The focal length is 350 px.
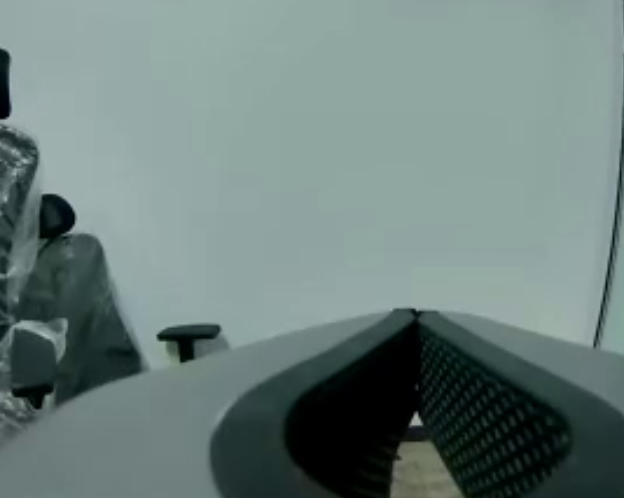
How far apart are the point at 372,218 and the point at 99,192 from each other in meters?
0.958

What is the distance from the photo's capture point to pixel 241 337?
1314mm

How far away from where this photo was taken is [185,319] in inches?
51.26

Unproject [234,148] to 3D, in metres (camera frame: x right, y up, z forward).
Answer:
(-0.267, 0.325, 1.179)

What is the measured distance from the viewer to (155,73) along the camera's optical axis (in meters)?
1.124

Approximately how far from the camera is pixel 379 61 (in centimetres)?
111.0

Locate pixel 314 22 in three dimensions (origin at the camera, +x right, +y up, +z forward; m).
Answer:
(-0.029, 0.779, 1.081)

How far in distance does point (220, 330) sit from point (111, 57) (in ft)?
3.332

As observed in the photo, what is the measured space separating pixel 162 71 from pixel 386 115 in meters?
0.802

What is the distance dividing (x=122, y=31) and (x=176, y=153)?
489 millimetres

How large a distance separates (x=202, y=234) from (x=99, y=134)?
50.3cm

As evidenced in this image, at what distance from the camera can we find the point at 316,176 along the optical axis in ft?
3.929

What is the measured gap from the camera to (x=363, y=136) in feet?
3.831

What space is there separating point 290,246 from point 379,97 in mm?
607

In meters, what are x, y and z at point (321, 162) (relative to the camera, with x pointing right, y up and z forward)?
(0.025, 0.289, 1.187)

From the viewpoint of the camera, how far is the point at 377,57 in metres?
1.105

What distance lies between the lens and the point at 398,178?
1.200 meters

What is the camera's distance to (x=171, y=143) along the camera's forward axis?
117.6cm
